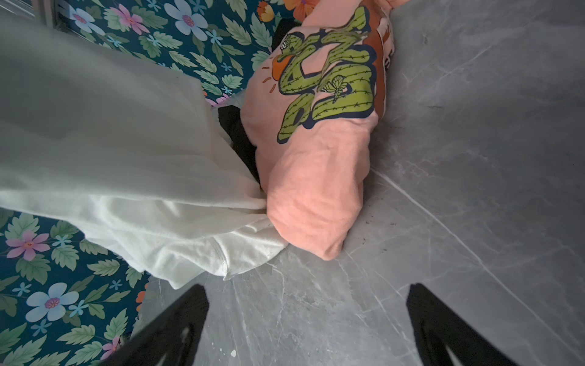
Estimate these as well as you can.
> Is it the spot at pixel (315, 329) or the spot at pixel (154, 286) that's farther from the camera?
The spot at pixel (154, 286).
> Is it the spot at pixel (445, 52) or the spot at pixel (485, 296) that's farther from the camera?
The spot at pixel (445, 52).
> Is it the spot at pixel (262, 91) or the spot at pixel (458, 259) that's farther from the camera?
The spot at pixel (262, 91).
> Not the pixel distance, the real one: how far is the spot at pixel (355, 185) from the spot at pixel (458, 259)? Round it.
11 centimeters.
